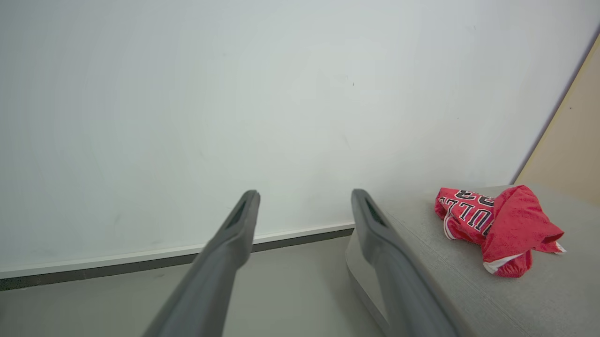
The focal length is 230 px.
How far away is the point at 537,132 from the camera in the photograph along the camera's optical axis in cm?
111.2

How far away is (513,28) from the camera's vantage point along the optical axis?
759 millimetres

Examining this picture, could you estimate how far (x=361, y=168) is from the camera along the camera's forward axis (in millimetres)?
820

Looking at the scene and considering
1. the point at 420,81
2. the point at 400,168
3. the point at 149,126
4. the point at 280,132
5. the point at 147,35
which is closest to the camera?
the point at 147,35

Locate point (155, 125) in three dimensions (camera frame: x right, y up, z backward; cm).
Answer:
(-32.4, 12.2, -49.8)

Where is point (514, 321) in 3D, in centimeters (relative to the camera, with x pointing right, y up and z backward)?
(34.4, -22.9, -34.5)

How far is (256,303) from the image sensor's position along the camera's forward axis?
634mm

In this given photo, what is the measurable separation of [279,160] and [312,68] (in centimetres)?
26.3

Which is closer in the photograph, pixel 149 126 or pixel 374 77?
pixel 149 126

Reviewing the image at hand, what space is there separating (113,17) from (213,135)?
11.08 inches

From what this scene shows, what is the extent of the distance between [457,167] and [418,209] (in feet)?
2.221

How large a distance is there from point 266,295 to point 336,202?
15.49 inches

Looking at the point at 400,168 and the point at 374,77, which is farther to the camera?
the point at 400,168

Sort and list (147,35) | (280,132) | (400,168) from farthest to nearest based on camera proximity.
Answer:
(400,168), (280,132), (147,35)

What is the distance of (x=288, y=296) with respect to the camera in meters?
0.673

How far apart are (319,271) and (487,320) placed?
489mm

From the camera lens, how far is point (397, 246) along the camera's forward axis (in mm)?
72

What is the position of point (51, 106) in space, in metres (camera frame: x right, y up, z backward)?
(-0.480, 0.141, -0.408)

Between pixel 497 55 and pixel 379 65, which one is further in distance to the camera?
pixel 497 55

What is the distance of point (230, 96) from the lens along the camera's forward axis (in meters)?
0.535

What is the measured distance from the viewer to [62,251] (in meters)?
0.532

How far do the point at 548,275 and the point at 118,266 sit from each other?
993 millimetres

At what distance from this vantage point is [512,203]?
41.8cm
